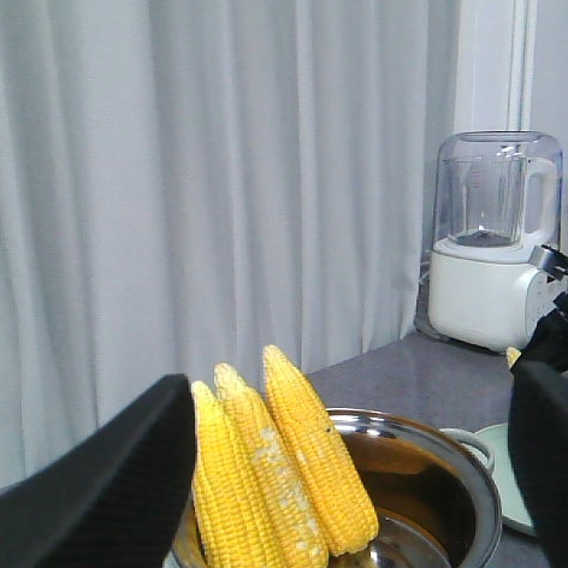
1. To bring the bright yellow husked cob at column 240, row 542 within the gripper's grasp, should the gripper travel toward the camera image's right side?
No
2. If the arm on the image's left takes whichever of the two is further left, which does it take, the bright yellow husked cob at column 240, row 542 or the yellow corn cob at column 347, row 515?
The bright yellow husked cob
